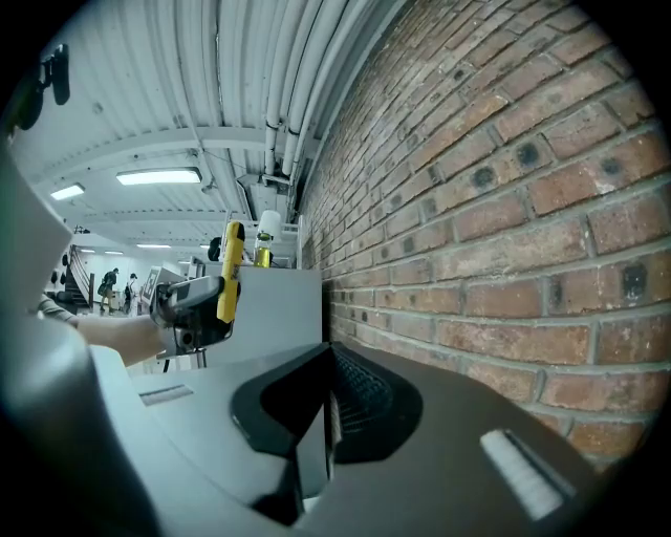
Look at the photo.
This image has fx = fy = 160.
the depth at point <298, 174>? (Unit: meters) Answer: Close to 1.520 m.
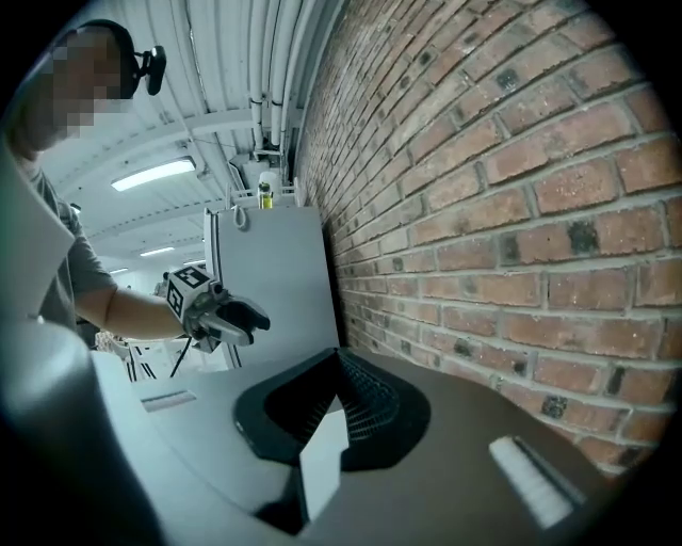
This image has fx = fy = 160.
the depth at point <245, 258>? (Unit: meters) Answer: Close to 0.645 m.
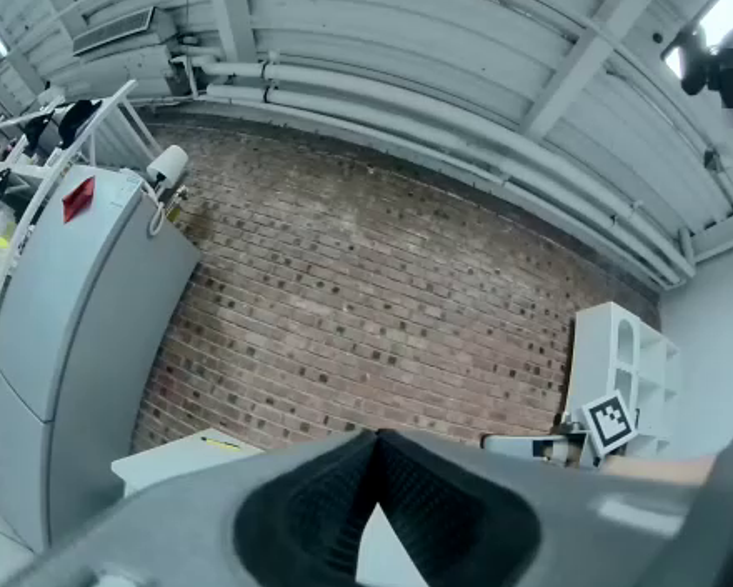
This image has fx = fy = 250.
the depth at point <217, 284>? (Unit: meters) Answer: Close to 1.190 m.
